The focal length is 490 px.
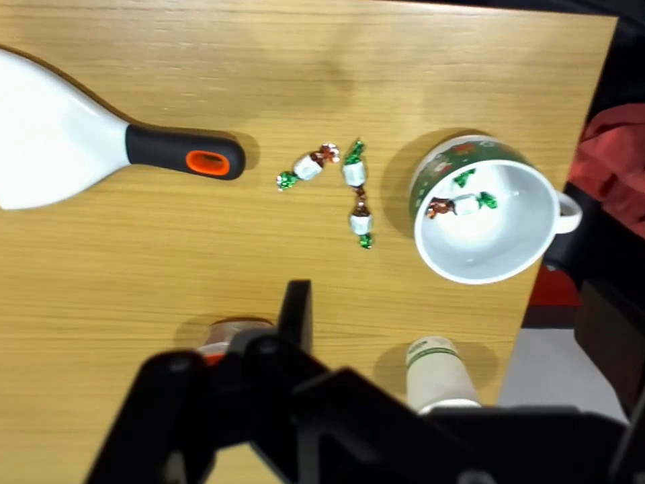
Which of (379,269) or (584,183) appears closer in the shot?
(379,269)

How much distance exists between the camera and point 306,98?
432 millimetres

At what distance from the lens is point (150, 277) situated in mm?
536

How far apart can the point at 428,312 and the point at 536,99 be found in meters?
0.255

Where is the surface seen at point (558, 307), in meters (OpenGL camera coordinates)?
(0.779, -0.216, -1.581)

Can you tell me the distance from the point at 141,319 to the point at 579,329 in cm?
50.6

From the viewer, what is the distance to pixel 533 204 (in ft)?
1.422

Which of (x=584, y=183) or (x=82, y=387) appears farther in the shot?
(x=584, y=183)

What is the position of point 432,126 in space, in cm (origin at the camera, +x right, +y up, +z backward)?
(10.0, 10.4, -44.2)

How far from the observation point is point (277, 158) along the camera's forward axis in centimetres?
46.2

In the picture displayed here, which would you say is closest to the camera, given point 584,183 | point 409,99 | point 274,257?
point 409,99

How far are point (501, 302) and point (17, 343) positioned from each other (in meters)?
0.557

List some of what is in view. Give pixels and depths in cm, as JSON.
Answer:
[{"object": "glossy round mug", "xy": [488, 245], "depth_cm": 46.7}, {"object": "wood-grained table", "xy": [84, 281], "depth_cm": 54.1}]

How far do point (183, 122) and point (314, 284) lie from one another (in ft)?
0.691

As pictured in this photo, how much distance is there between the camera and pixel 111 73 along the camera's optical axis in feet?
1.395

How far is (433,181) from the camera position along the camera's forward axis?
389 millimetres

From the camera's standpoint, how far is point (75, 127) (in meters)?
0.426

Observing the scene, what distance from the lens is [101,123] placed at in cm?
42.6
